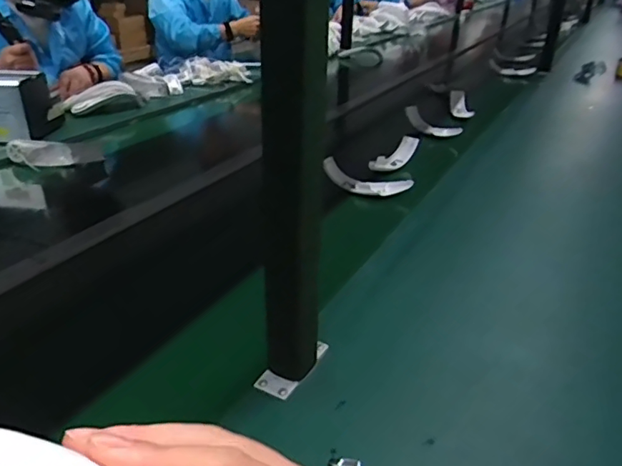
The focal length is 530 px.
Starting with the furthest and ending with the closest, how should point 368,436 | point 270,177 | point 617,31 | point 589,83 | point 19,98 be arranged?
point 617,31, point 589,83, point 19,98, point 368,436, point 270,177

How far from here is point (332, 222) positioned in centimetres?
109.1

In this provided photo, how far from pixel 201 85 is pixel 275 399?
148.1 cm

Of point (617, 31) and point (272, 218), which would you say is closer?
point (272, 218)

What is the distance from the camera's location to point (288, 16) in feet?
1.305

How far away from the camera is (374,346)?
0.590m

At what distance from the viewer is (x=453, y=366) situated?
2.092 ft

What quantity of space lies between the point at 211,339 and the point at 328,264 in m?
0.559

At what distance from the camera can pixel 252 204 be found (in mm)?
509

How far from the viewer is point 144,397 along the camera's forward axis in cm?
58.9

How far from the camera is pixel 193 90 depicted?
5.913 ft

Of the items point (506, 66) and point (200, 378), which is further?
point (506, 66)

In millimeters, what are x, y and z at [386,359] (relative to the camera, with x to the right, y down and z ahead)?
(83, 140, 584)

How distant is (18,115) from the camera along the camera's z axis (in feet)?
4.007

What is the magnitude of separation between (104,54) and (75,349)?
56.94 inches

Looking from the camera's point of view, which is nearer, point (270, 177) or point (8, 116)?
point (270, 177)

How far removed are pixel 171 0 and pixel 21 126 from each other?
110.7cm

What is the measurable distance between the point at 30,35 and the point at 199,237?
132.3 cm

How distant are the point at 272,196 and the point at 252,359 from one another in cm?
19.7

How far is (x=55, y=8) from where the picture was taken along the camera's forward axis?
1391mm

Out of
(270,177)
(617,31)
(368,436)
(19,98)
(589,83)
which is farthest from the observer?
(617,31)

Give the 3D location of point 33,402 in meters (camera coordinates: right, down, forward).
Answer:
(-0.300, 0.183, 0.570)

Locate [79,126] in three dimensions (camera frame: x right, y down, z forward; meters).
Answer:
(-0.638, -0.293, 1.458)
